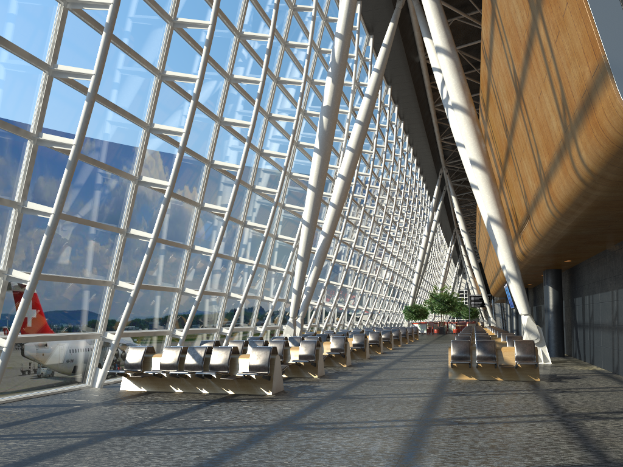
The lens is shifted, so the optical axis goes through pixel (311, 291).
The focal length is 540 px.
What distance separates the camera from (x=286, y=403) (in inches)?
345

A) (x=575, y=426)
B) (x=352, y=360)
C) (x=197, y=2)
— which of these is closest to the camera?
(x=575, y=426)

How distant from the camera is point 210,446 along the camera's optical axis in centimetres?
581

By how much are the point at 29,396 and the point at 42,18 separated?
20.8 feet

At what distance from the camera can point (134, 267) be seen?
467 inches

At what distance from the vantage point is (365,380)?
11.9 meters

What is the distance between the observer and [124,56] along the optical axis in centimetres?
1012

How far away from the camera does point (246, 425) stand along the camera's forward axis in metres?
6.97

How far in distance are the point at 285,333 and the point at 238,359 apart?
7923mm

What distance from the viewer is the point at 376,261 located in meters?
37.0

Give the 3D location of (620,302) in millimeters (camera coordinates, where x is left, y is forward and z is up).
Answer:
(-7018, 12192, -246)

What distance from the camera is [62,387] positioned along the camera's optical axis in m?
10.6

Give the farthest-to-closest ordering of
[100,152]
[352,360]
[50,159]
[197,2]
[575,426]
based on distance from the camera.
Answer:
[352,360]
[197,2]
[100,152]
[50,159]
[575,426]

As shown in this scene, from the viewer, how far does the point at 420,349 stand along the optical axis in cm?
2409

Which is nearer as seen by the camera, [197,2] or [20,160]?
[20,160]

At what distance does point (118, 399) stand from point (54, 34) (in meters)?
6.11

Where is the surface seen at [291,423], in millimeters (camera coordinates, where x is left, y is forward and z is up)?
(268, 7062, -1736)

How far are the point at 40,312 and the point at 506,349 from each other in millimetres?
9510

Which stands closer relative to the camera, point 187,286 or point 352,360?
point 187,286

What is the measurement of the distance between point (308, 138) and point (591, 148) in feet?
47.9

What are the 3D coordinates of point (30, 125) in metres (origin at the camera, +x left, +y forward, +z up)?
(4.46, 8.52, 2.64)

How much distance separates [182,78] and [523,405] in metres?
8.95

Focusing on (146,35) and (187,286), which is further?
(187,286)
